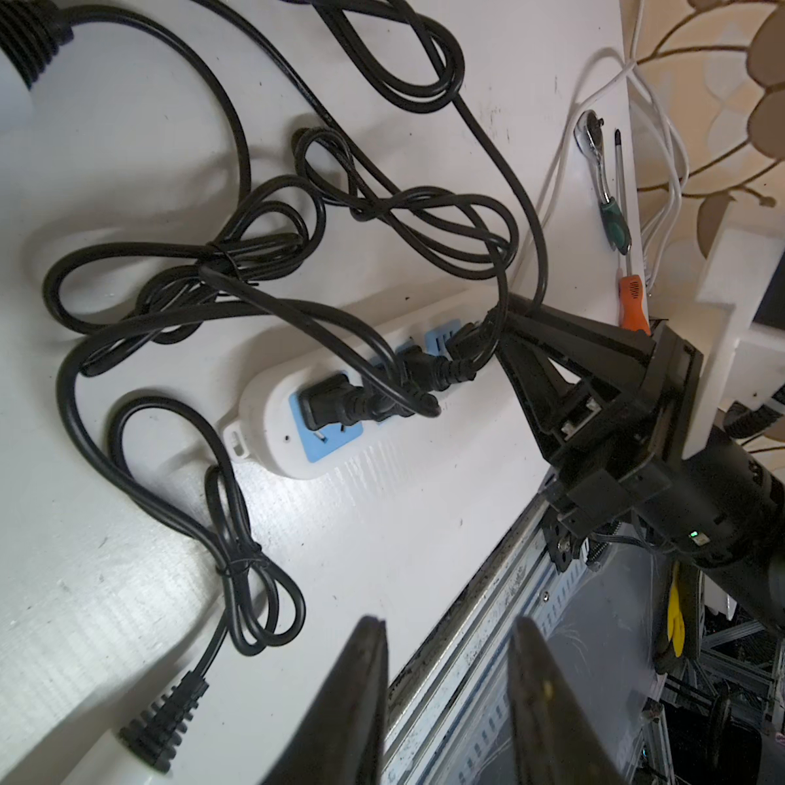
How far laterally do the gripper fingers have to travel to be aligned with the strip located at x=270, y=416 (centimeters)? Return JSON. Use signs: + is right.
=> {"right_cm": -7.7}
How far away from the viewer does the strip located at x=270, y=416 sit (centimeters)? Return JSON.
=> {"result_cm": 19.1}
